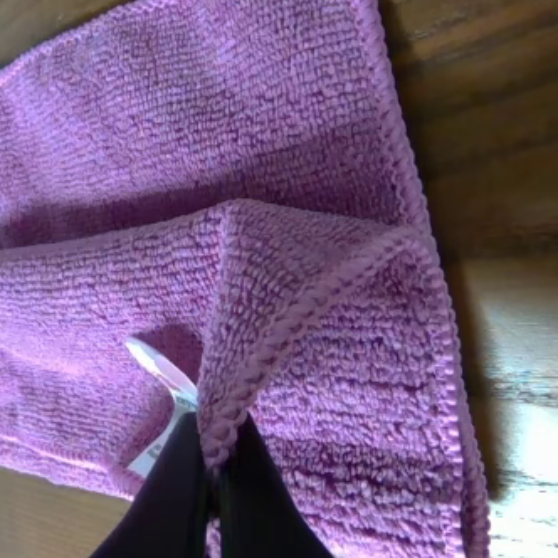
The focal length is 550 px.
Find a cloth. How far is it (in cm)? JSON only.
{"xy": [155, 190], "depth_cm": 13.5}
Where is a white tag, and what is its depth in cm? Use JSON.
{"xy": [152, 358], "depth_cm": 13.4}
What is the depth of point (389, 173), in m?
0.100
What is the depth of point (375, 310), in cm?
10.2
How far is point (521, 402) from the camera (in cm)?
10.2
